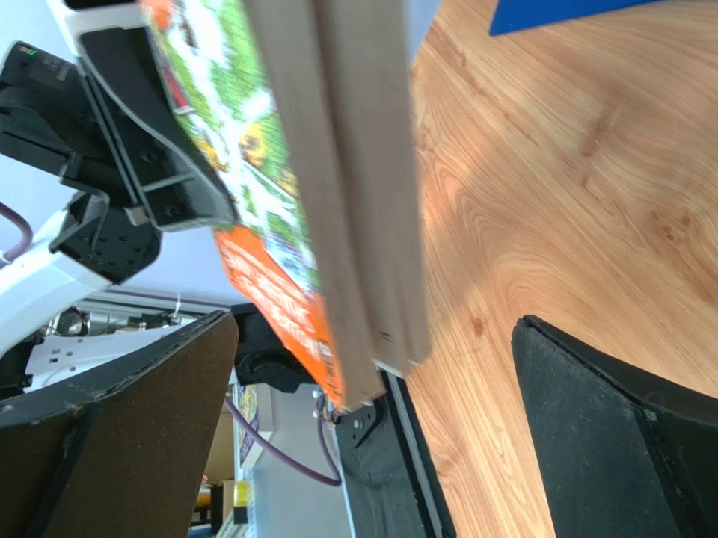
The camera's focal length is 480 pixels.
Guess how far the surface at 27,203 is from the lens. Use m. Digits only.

0.704

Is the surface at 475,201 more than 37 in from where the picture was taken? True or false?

false

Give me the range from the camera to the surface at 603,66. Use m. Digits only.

0.323

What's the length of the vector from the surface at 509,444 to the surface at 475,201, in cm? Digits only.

20.6

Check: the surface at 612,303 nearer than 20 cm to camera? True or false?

false

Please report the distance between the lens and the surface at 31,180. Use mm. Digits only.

684

